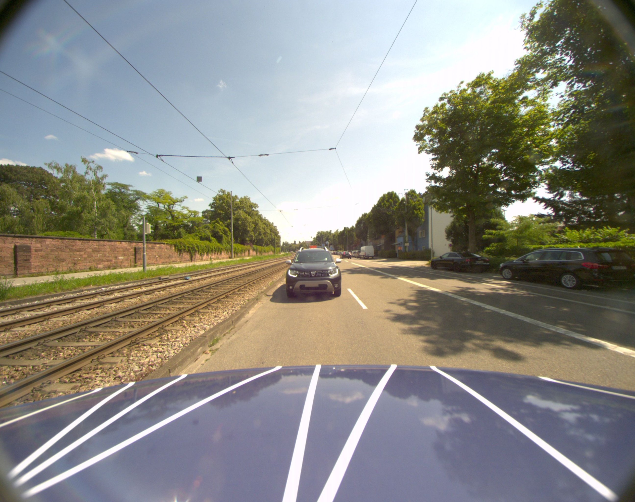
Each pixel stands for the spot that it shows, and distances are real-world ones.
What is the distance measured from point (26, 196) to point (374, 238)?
2419 inches

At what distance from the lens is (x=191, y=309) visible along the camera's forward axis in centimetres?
656

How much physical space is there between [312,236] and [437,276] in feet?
177

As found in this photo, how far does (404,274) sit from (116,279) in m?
15.4

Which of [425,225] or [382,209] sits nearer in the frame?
[425,225]

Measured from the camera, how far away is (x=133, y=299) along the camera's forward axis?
757cm

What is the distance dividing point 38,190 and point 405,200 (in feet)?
204

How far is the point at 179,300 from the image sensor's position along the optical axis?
7555mm

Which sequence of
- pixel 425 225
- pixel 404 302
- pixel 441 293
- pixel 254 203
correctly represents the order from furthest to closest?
pixel 254 203, pixel 425 225, pixel 441 293, pixel 404 302

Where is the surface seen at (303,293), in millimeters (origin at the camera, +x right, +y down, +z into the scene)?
(-460, 1197, 6713)

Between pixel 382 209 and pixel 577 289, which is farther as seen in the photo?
pixel 382 209

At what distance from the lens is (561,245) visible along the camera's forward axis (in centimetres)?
1777

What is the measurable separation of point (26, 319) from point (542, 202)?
41702 millimetres

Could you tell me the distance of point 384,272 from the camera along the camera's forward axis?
15.2 metres

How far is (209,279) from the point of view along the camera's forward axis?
12860mm

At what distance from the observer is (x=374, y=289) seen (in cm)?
897

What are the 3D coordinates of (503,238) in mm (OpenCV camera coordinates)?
(16496, -1350, 19956)

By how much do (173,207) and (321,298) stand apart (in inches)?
2206

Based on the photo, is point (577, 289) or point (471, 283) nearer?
point (577, 289)

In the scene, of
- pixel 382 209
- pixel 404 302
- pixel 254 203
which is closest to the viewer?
pixel 404 302

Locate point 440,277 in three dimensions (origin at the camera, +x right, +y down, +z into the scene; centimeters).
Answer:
(722, 141, 1323)

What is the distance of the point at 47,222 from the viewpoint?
3049 cm

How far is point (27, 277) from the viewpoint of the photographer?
11016 mm
